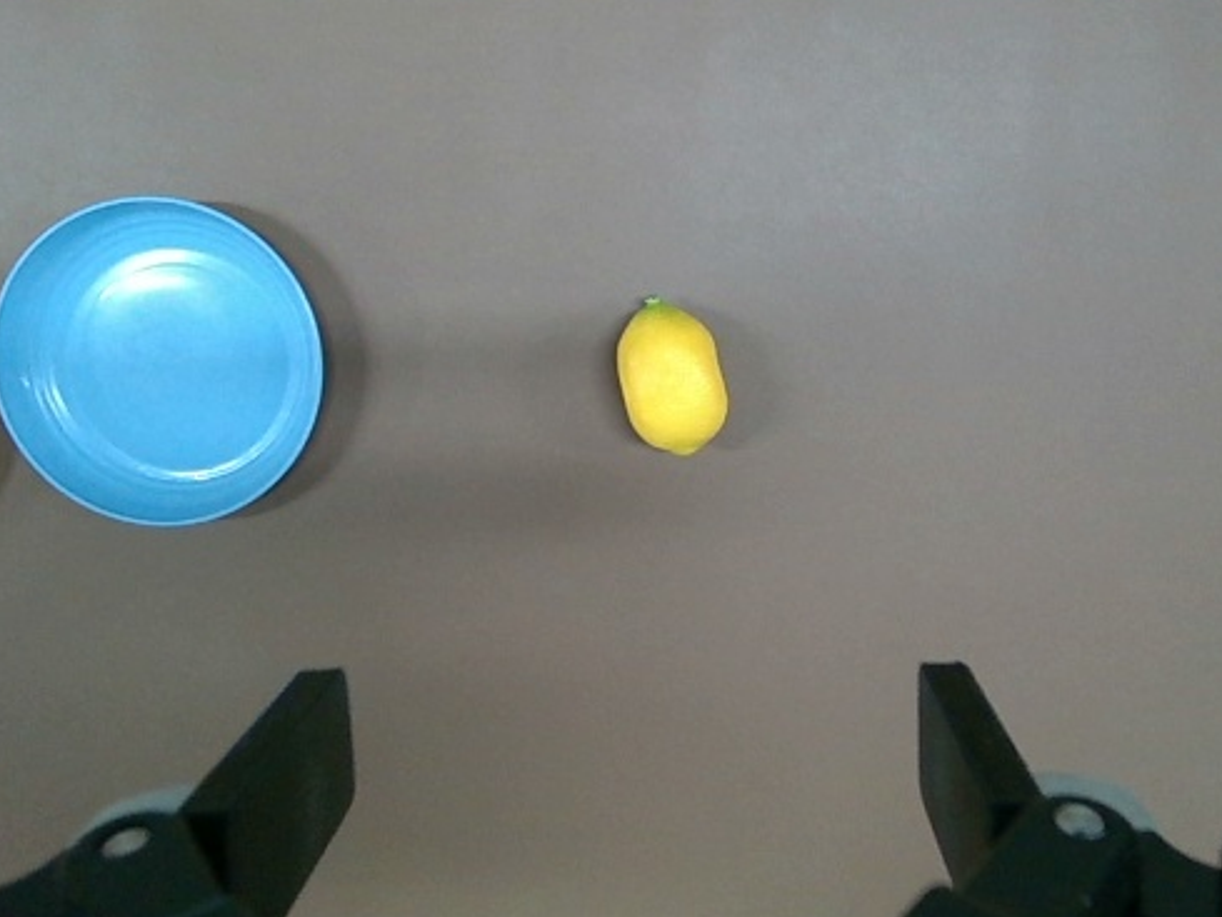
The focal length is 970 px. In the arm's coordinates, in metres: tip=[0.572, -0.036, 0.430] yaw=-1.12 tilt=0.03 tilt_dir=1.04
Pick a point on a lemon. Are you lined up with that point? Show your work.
Lemon: at (675, 396)
Spot straight below the gripper: (686, 371)
Gap right in the picture ≈ -0.007 m
Gap up in the picture ≈ -0.014 m
Picture right, in the arm's axes = (cos(yaw), sin(yaw)) = (cos(-1.12), sin(-1.12)) = (0.436, -0.900)
Picture up, in the arm's axes = (-sin(yaw), cos(yaw)) = (0.900, 0.436)
Move = gap right * picture right + gap up * picture up = -0.007 * (0.436, -0.900) + (-0.014) * (0.900, 0.436) = (-0.016, 0.000) m
New position = tip + move = (0.572, -0.036) + (-0.016, 0.000) = (0.556, -0.036) m
Distance to move = sqrt((-0.016)^2 + 0.000^2) = 0.016 m
Lined up (within 0.02 m)? 0.016 < 0.02, so yes
